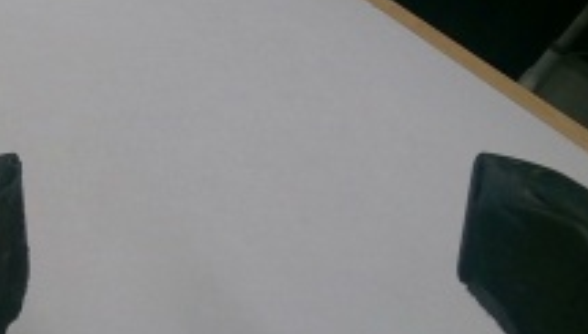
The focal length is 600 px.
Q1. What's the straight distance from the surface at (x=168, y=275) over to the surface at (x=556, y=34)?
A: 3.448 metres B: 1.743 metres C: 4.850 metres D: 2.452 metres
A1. B

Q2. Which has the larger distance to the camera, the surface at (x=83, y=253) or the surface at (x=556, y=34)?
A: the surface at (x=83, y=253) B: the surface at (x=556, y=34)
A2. B

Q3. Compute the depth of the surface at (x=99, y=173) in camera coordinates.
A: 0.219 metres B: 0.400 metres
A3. A

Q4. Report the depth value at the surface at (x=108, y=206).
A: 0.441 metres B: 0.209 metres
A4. B

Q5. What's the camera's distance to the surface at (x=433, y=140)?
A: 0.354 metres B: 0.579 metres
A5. A

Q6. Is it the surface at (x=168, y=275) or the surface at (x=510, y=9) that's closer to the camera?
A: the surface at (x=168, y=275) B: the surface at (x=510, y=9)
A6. A

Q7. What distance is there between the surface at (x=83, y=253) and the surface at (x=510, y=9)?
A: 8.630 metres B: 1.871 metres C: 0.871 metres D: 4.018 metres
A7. B

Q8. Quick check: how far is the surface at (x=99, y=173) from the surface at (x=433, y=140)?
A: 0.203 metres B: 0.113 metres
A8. A

